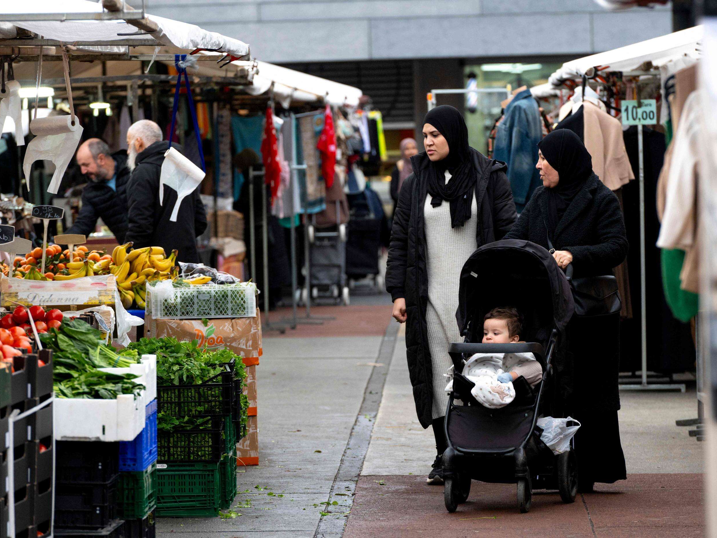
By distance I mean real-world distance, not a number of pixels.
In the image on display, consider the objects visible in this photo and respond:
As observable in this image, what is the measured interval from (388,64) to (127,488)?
31.1 m

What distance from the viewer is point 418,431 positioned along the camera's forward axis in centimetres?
1348

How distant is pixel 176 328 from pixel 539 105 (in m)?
7.03

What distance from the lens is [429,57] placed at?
3532 centimetres

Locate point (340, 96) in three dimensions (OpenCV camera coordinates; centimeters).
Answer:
(-21, -205, 2380)

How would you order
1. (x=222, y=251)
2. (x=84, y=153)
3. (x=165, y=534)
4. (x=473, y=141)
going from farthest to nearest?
(x=473, y=141)
(x=222, y=251)
(x=84, y=153)
(x=165, y=534)

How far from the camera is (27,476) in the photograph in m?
6.91

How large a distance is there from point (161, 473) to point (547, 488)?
6.16 feet

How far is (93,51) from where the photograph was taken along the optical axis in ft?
36.8

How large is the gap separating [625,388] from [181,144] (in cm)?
671

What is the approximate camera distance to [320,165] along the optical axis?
24.6 metres

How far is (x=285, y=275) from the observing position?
26152 millimetres

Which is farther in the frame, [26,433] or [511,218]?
[511,218]

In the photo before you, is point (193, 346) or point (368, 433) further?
point (368, 433)

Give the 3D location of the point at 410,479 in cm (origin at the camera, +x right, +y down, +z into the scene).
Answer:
(28, 115, 1094)

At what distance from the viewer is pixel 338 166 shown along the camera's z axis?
26921mm

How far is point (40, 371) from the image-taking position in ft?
23.2

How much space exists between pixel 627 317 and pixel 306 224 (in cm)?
964

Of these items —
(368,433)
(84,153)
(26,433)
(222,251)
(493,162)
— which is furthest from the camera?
(222,251)

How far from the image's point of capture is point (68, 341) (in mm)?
8159

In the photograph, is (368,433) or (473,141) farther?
(473,141)

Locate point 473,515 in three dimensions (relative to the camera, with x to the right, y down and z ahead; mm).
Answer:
(544, 1165, 9487)

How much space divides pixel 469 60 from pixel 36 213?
2629 centimetres
